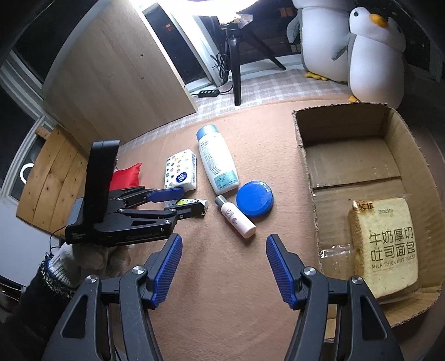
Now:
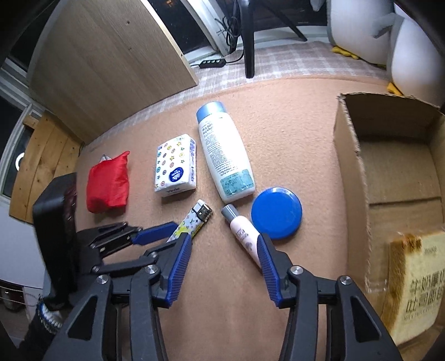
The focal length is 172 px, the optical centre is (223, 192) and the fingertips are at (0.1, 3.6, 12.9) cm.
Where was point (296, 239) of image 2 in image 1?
[270, 217]
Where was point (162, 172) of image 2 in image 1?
[171, 176]
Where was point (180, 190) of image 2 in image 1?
[184, 189]
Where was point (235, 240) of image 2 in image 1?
[225, 221]
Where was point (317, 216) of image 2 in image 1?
[285, 199]
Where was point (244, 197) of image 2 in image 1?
[231, 190]
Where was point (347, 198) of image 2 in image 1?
[306, 186]
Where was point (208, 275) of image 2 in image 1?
[204, 251]
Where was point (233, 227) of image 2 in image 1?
[223, 209]
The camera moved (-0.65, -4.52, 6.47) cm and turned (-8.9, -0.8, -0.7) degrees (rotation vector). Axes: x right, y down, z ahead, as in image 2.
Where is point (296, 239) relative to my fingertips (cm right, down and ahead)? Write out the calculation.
Same point in image 1: (270, 217)
Lens distortion: too large to triangulate
Depth ≈ 14.9 cm
Right of the camera ≈ 7.0 cm
Down from the camera ≈ 4.5 cm
Offset = (right, down, depth) - fingertips = (7.0, 4.5, 14.9) - (0.1, 3.6, 12.9) = (6.9, 0.9, 2.0) cm
Between the fingers? no
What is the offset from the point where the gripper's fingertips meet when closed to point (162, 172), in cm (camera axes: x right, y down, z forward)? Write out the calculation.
Same point in image 1: (171, 176)
Lens distortion: small
With the camera's turn undone = (171, 176) rotated by (8.9, 0.8, 0.7) degrees = (173, 148)
Disparity in y = 148 - 172 = -24 px
Pixels from centre = 148 - 192 = -44 px
Depth = (focal length × move down - pixels from centre × move ahead) / disparity = (172 × (-4.52) - (-44) × 6.47) / (-24) = (-777.44 - (-284.68)) / (-24) = -492.76 / (-24) = 20.5 cm
Right of the camera ≈ -7.6 cm
Down from the camera ≈ -2.5 cm
Offset = (right, down, depth) - fingertips = (-7.6, -2.5, 20.5) - (0.1, 3.6, 12.9) = (-7.7, -6.1, 7.6) cm
Between the fingers? no
